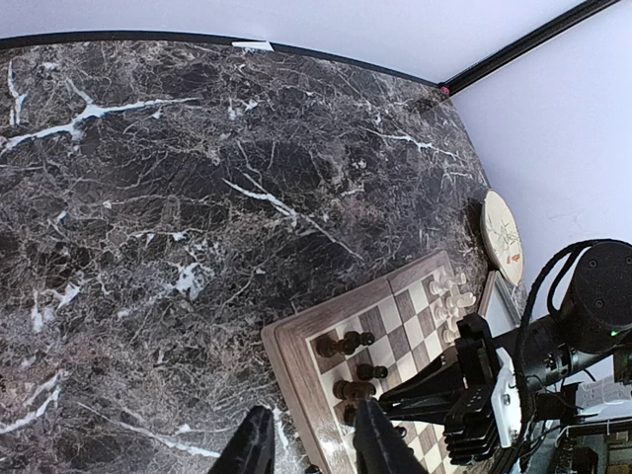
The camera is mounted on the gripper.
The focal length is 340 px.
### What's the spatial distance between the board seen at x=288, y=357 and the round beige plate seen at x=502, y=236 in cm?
Roughly 57.9cm.

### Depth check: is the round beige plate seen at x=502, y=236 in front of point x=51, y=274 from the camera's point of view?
No.

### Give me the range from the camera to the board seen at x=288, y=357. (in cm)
Roughly 24.9cm.

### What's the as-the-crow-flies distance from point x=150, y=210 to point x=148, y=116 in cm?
Roughly 8.8cm.

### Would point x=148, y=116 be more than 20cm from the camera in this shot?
Yes.

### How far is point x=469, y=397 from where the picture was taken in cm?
Roughly 16.7cm.

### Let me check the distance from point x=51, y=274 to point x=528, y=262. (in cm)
Roughly 92.0cm.

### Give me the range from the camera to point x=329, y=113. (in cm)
Roughly 40.7cm.

